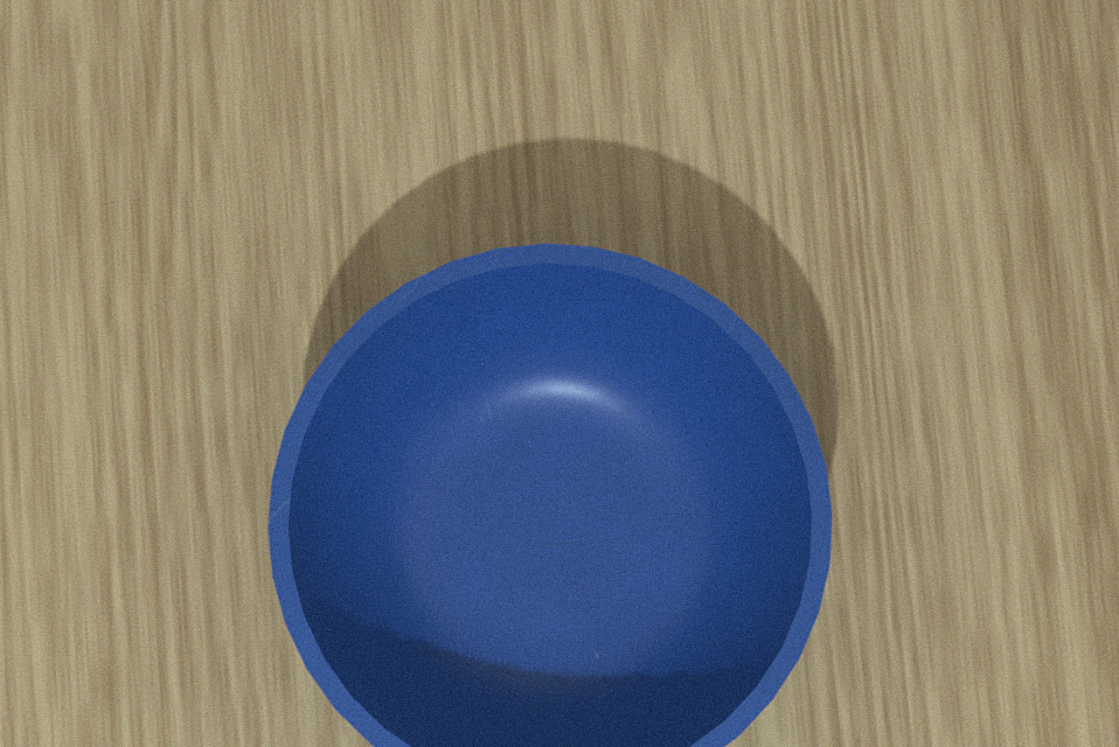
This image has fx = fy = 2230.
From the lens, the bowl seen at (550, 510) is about 0.35 meters away.
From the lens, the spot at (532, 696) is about 0.35 meters away.
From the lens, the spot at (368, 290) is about 0.36 meters away.
